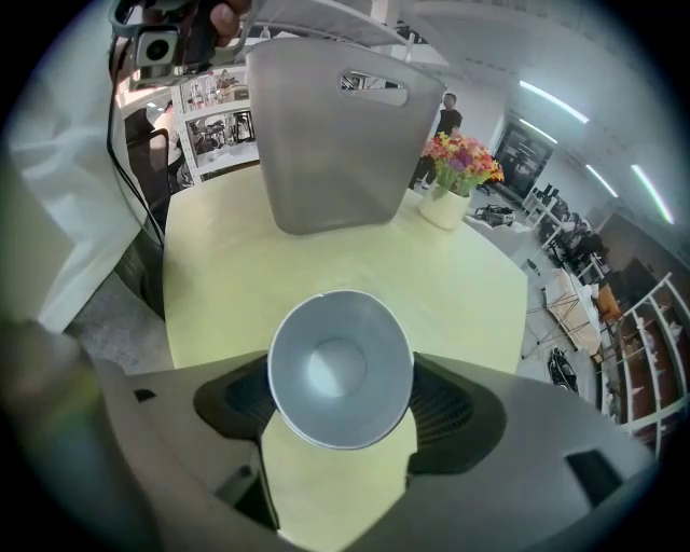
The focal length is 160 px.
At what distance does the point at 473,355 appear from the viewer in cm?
16.4

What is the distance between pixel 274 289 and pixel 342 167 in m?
0.175

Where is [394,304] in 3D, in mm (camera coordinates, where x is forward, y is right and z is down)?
(201, 67, 40)

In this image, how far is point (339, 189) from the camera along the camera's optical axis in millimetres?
206

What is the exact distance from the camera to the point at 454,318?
0.640ft

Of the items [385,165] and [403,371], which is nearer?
[403,371]

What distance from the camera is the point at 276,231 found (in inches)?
10.27

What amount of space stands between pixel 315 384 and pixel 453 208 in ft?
1.242

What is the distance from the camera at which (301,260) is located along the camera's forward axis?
229 millimetres

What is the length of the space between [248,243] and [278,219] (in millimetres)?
65

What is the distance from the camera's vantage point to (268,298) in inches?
7.37

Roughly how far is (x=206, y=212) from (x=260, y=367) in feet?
1.258

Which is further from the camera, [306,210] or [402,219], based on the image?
[402,219]

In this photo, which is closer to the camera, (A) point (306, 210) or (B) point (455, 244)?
(A) point (306, 210)

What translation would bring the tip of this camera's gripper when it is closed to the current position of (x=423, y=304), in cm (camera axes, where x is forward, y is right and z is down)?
(9.9, 11.7, -1.0)

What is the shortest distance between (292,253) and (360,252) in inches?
4.07

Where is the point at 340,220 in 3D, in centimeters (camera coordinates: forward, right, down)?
(25.4, -0.3, -8.5)

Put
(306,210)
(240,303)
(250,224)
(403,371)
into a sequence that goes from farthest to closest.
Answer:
(250,224), (306,210), (240,303), (403,371)

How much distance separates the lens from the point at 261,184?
364 millimetres

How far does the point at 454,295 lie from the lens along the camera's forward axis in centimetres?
21.9

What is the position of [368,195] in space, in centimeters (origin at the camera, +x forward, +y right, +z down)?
(23.2, 3.9, -11.8)

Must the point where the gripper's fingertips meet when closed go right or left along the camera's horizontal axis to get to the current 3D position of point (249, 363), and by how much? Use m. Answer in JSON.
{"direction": "left", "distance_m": 0.032}

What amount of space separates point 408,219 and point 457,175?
0.134 meters

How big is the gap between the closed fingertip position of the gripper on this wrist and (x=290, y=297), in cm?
10.5

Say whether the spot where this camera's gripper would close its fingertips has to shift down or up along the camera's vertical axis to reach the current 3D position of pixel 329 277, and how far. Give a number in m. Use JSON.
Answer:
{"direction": "up", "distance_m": 0.047}

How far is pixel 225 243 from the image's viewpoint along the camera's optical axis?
23.4cm

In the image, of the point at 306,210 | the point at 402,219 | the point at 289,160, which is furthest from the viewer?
the point at 402,219
